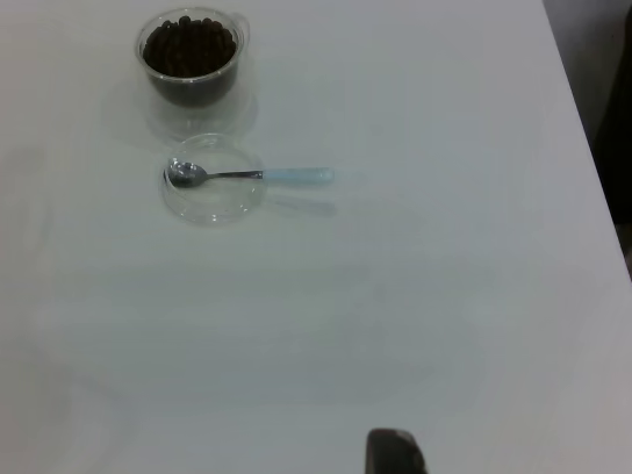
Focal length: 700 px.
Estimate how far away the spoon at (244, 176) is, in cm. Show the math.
True size ≈ 13.5 cm
Edge pixels: (167, 172), (328, 182)
Size in the image = √((328 - 167)² + (182 - 172)²) = 161 px
Distance = focal length · true size / size in the image = 700 · 13.5 / 161 = 58.7 cm
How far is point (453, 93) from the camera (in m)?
0.63
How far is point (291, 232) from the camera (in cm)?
56.2
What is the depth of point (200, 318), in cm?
52.6
